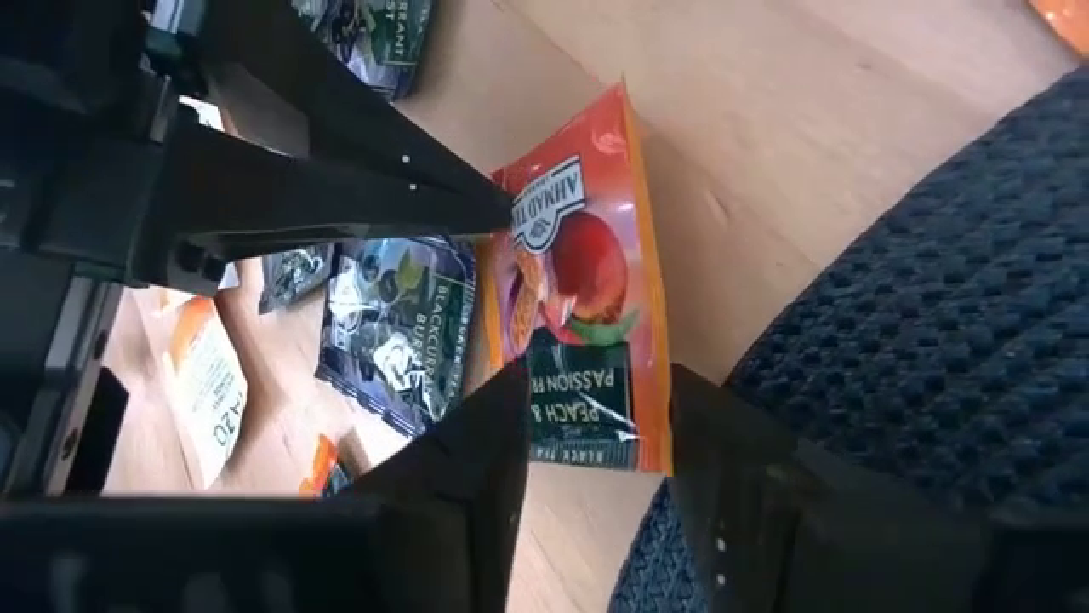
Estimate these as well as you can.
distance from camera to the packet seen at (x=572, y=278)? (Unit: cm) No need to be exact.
approx. 13 cm
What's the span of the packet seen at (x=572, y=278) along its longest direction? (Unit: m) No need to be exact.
approx. 0.08 m
